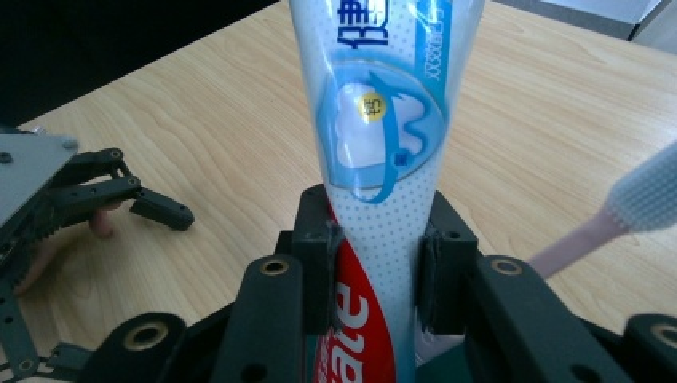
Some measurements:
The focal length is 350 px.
what is distance of the spot at (538, 74) to the camera
[inches] Digits only.
12.5

How much distance separates the camera from the pink toothbrush seen at (647, 195)? [inches] Digits only.
2.7

Which is nearer to us in this shot, the spot at (262, 286) or the spot at (232, 161)?
spot at (262, 286)

Is the spot at (176, 115) or is the tube seen at (384, 144) the farther one from the camera?
spot at (176, 115)

